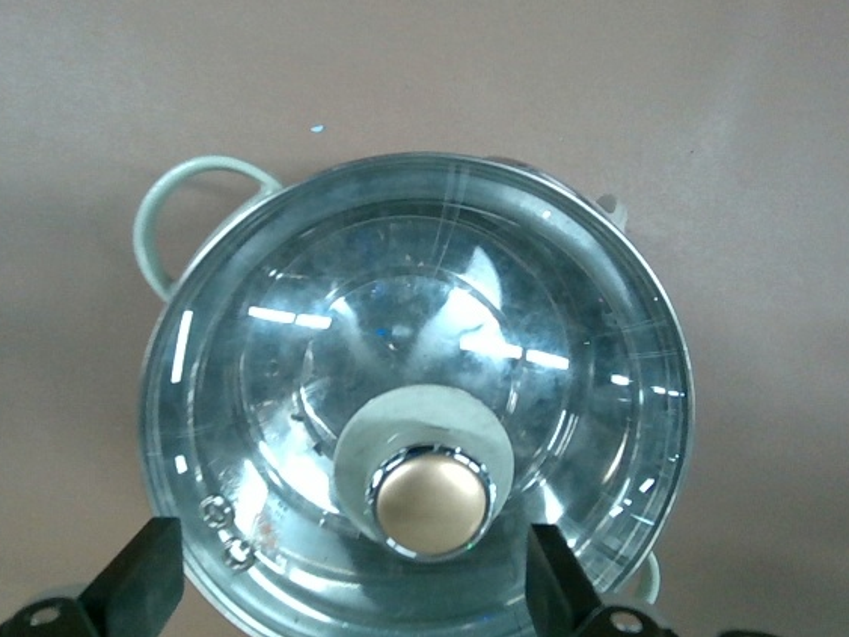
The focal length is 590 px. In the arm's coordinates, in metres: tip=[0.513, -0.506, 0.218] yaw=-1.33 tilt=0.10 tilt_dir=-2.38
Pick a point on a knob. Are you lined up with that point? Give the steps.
Knob: at (432, 501)
Where the gripper would land: (357, 484)
Offset right in the picture ~ 0.026 m
Offset up in the picture ~ 0.000 m
Picture right, in the arm's axes = (cos(yaw), sin(yaw)) = (cos(-1.33), sin(-1.33)) = (0.238, -0.971)
Picture up, in the arm's axes = (-sin(yaw), cos(yaw)) = (0.971, 0.238)
Move = offset right * picture right + offset up * picture up = 0.026 * (0.238, -0.971) + 0.000 * (0.971, 0.238) = (0.006, -0.025) m
New position = tip + move = (0.513, -0.506) + (0.006, -0.025) = (0.519, -0.531) m
Length of the move = sqrt(0.006**2 + (-0.025)**2) = 0.026 m
Lined up (within 0.02 m)? 0.026 >= 0.02, so no
